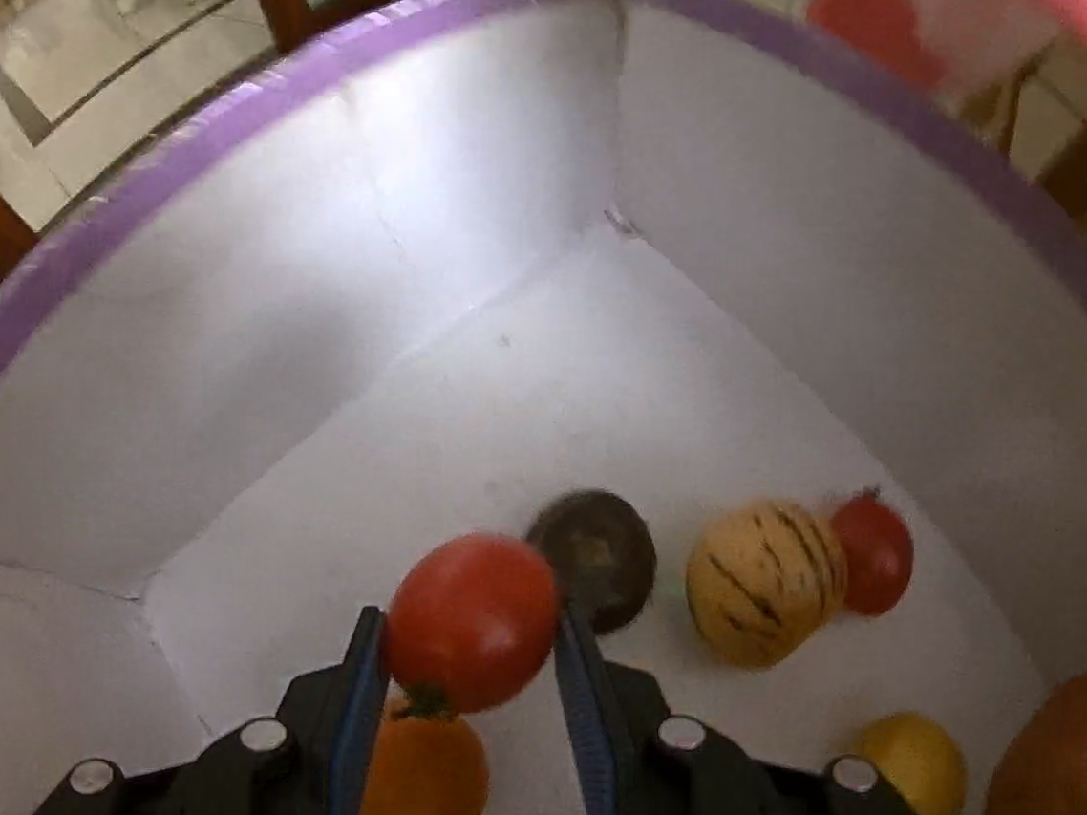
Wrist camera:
The orange at x=426, y=784 or the red tomato at x=474, y=616: which one is nearer the camera?
=> the red tomato
More than 5.5 cm wide: is that true of the red tomato at x=474, y=616? (yes/no)
=> no
how far away is the striped yellow fruit at x=765, y=577 from the camera in this shot
In centimetres, please.
=> 13.1 cm
What's the distance between the red tomato at x=474, y=616 and the striped yellow fruit at x=765, y=577 in centimetres?
=> 7.9 cm
